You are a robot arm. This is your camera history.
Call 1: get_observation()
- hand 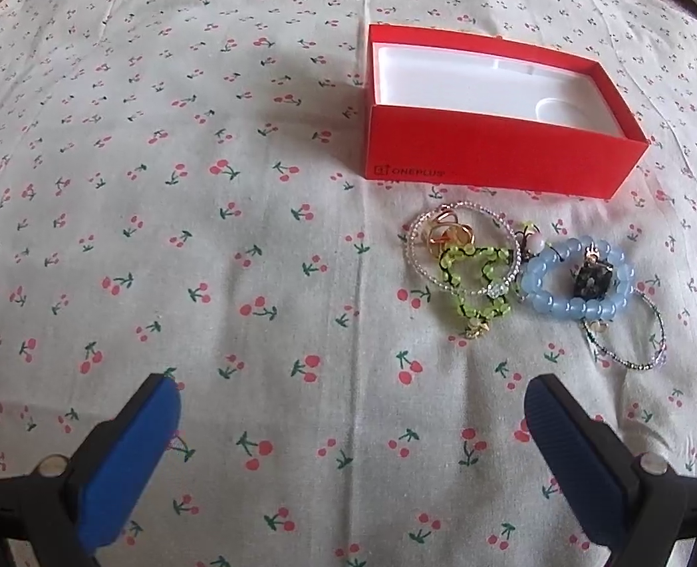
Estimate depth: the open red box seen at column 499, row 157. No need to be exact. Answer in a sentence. It's roughly 217 millimeters from the lens.
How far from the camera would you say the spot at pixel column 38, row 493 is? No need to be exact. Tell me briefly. Close to 53 millimeters.
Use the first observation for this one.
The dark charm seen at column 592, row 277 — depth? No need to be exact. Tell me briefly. Roughly 203 millimeters from the viewpoint.
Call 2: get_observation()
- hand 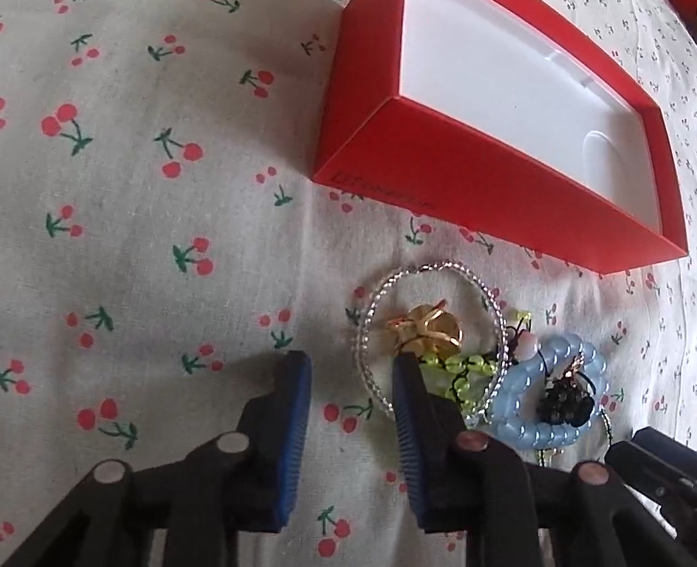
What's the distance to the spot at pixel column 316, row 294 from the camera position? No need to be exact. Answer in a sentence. That's 128 millimeters.
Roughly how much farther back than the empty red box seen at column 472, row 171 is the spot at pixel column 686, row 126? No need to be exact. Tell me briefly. by 209 millimeters
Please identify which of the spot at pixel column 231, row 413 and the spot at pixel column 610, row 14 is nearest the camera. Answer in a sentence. That's the spot at pixel column 231, row 413.
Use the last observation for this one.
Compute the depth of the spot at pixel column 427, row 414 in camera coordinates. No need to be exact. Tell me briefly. 91 millimeters, roughly.
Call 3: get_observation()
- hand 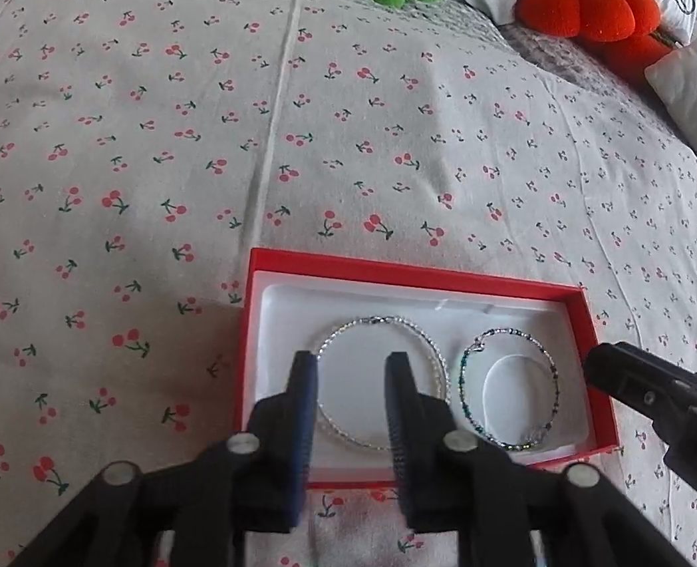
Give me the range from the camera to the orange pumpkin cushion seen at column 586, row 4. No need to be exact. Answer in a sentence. The depth is 507 millimeters.
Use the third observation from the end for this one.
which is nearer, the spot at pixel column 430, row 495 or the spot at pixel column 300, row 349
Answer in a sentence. It's the spot at pixel column 430, row 495.
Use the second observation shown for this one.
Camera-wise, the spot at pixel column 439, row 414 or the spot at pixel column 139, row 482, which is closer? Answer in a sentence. I'd say the spot at pixel column 139, row 482.
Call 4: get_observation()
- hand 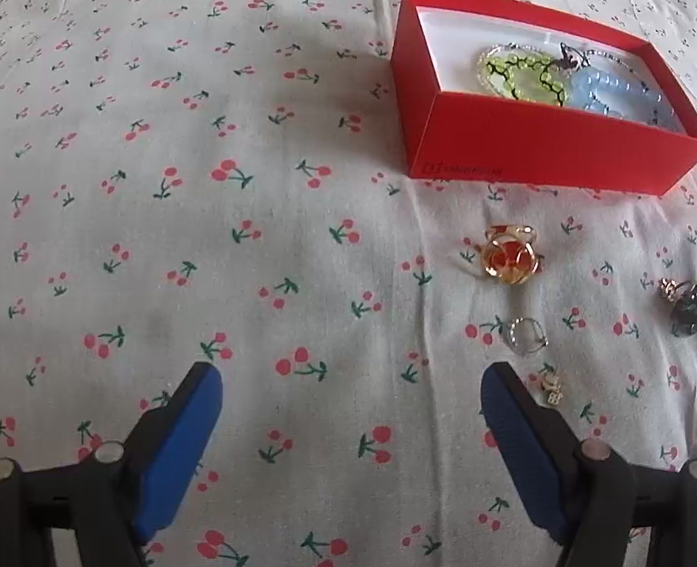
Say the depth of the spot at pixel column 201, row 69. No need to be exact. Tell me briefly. Around 200 millimeters.
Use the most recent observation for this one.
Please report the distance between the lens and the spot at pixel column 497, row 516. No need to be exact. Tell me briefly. 127 millimeters, roughly.
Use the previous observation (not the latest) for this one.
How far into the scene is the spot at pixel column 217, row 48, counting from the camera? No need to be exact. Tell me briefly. Around 273 millimeters.
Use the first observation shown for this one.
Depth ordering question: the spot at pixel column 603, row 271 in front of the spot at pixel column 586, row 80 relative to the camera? Yes.
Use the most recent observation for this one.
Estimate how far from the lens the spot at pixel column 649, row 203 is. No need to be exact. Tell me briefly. About 194 millimeters.
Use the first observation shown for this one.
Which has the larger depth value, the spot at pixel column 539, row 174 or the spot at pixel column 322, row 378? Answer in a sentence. The farther one is the spot at pixel column 539, row 174.
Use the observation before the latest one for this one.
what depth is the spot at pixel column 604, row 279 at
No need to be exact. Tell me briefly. Somewhere near 295 millimeters.
